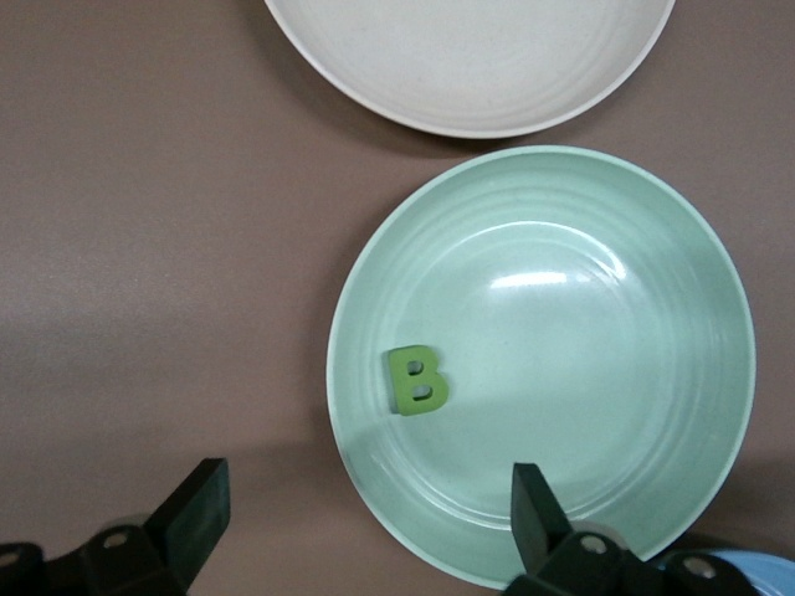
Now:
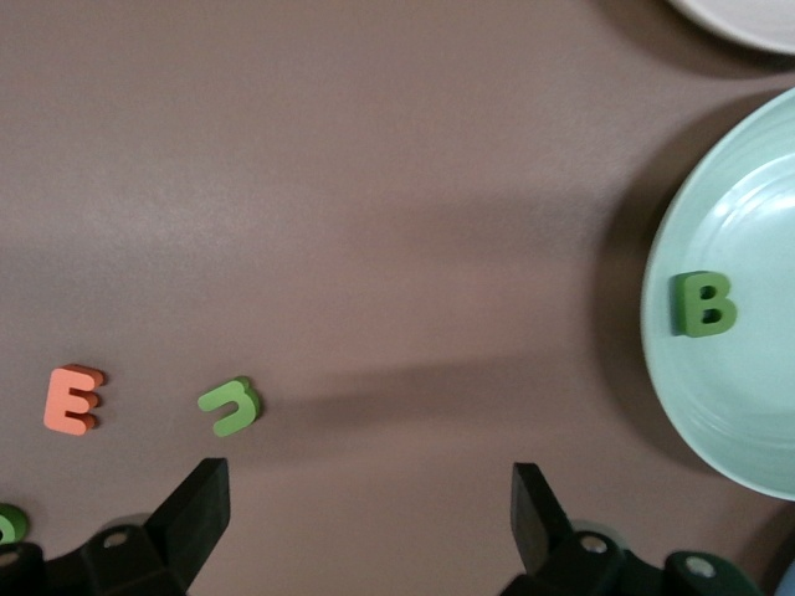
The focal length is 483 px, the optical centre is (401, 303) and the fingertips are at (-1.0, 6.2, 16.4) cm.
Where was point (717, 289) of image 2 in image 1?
[424, 364]
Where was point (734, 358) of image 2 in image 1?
[460, 434]
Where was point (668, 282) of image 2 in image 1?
[381, 357]
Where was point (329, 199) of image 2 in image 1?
out of view
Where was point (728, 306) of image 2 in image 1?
[438, 381]
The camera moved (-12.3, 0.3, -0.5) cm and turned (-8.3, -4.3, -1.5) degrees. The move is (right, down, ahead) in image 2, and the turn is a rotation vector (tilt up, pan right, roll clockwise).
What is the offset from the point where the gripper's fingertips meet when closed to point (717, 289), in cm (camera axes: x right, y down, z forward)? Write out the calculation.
Same point in image 1: (424, 364)
Lens distortion: small
With the camera's turn undone = (424, 364) rotated by (8.3, 4.3, 1.5) degrees = (460, 295)
Parallax in x = 460 - 717 = -257 px
Pixels from centre = 460 - 401 = 59 px
Depth = (focal length * move right - pixels from centre * move ahead) / parallax = (483 * (-12.3) - 59 * (-0.5)) / (-257) = (-5940.9 - (-29.5)) / (-257) = -5911.4 / (-257) = 23.0 cm
Right of the camera ≈ 15.2 cm
Down from the camera ≈ -0.7 cm
Offset = (right, down, depth) - fingertips = (15.2, -0.7, 23.0) - (-1.0, 6.2, 16.4) = (16.2, -6.9, 6.6) cm
Would closing now pinch that exact spot? no
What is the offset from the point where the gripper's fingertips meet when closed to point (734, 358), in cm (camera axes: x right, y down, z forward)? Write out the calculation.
Same point in image 1: (460, 434)
Lens distortion: small
With the camera's turn undone = (460, 434) rotated by (8.3, 4.3, 1.5) degrees = (493, 364)
Parallax in x = 493 - 734 = -241 px
Pixels from centre = 493 - 401 = 92 px
Depth = (focal length * move right - pixels from centre * move ahead) / parallax = (483 * (-12.3) - 92 * (-0.5)) / (-241) = (-5940.9 - (-46)) / (-241) = -5894.9 / (-241) = 24.5 cm
Right of the camera ≈ 17.1 cm
Down from the camera ≈ 2.8 cm
Offset = (right, down, depth) - fingertips = (17.1, 2.8, 24.5) - (-1.0, 6.2, 16.4) = (18.1, -3.4, 8.1) cm
Would closing now pinch that exact spot? no
